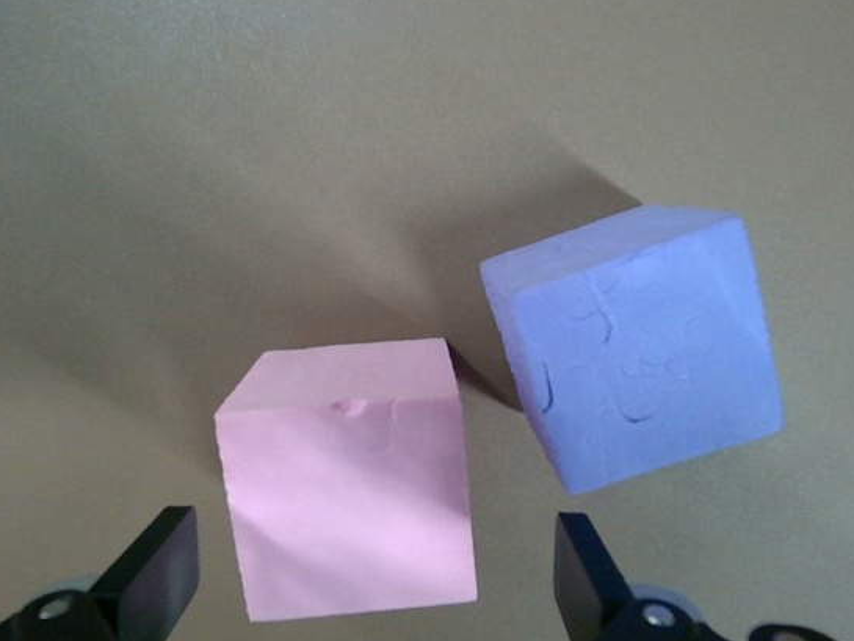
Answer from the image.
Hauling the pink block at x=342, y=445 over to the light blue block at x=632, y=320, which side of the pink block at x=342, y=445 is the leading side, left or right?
right
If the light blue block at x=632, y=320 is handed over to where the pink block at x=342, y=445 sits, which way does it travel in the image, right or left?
left
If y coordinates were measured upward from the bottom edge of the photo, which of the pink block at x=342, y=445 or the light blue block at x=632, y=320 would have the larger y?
the light blue block
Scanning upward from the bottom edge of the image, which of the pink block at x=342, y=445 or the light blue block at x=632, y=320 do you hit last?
the light blue block
